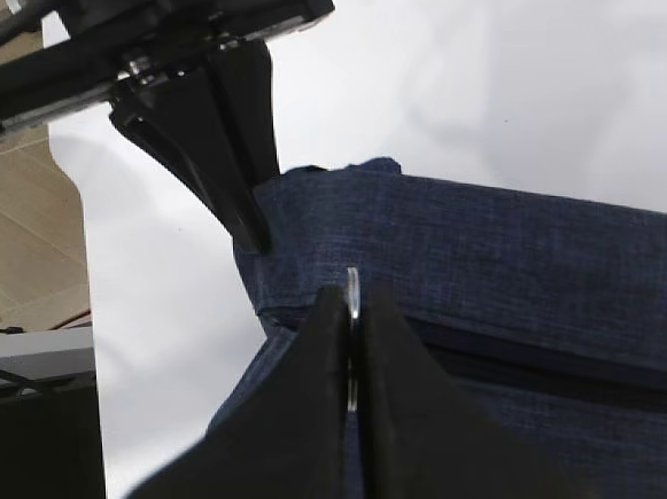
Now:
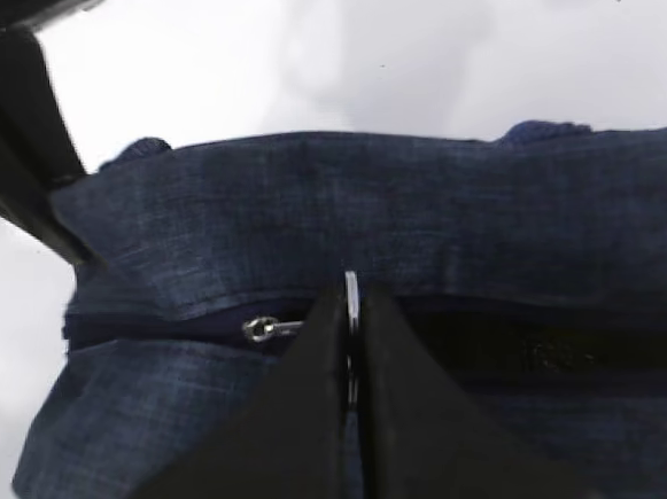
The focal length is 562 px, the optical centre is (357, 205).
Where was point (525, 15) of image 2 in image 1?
[650, 101]
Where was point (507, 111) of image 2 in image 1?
[624, 182]
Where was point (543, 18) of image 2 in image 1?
[666, 106]
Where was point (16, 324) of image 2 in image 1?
[156, 289]
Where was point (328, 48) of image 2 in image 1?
[465, 99]
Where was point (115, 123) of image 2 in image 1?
hidden
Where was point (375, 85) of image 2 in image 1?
[505, 138]
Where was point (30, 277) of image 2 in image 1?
[174, 250]
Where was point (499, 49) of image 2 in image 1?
[623, 127]
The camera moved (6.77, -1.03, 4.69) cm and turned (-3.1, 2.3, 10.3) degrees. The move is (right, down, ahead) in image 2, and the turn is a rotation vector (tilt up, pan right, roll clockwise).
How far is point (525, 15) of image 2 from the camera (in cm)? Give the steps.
In image 1: (650, 101)
Lens distortion: small
Without the rotation = (650, 101) rotated by (3.1, -2.3, -10.3) degrees = (600, 23)
Parallax in x = 600 − 525 = 75 px
Pixels from centre = 600 − 357 = 243 px
Depth = (focal length × move right − pixels from centre × move ahead) ÷ parallax = (562 × 6.77 − 243 × 4.69) ÷ 75 = (3804.74 − 1139.67) ÷ 75 = 2665.07 ÷ 75 = 35.5 cm
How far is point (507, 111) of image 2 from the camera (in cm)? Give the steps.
In image 1: (624, 182)
Lens distortion: small
Without the rotation = (624, 182) rotated by (3.1, -2.3, -10.3) degrees = (587, 107)
Parallax in x = 587 − 507 = 80 px
Pixels from centre = 587 − 357 = 230 px
Depth = (focal length × move right − pixels from centre × move ahead) ÷ parallax = (562 × 6.77 − 230 × 4.69) ÷ 80 = (3804.74 − 1078.7) ÷ 80 = 2726.04 ÷ 80 = 34.1 cm
